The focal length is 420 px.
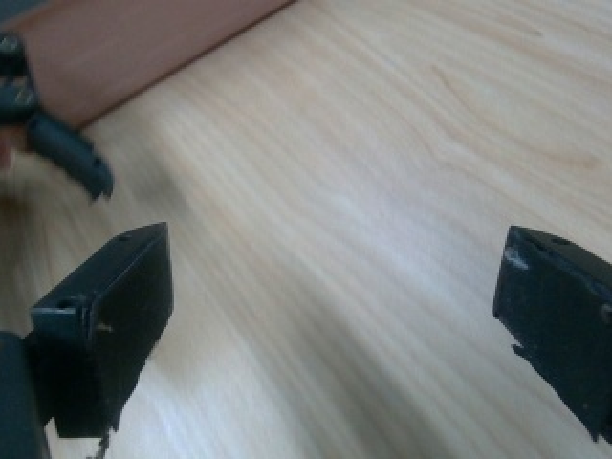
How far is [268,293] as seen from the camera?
18.2cm

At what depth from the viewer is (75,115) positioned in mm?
253

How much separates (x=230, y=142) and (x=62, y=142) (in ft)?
0.297

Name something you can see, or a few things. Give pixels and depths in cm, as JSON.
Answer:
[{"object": "tray wall", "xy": [153, 48], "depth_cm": 25.5}]

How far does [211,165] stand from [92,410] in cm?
17.5

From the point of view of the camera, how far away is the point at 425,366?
6.17 inches

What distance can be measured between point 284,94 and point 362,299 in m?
0.137

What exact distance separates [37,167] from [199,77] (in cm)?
11.6

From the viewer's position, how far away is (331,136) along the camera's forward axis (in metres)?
0.224

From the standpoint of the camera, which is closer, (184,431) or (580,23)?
(184,431)

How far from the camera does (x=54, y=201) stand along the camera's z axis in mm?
232

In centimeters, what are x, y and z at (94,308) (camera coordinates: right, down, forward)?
(-3.2, 1.2, 6.2)

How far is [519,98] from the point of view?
8.54 inches

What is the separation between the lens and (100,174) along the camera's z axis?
0.169m

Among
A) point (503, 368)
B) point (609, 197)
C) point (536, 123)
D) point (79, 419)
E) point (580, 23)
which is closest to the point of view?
point (79, 419)

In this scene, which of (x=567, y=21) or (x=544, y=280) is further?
(x=567, y=21)

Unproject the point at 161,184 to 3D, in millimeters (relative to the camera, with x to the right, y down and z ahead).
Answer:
(-79, -25, 226)

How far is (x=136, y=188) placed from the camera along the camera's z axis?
0.227 metres
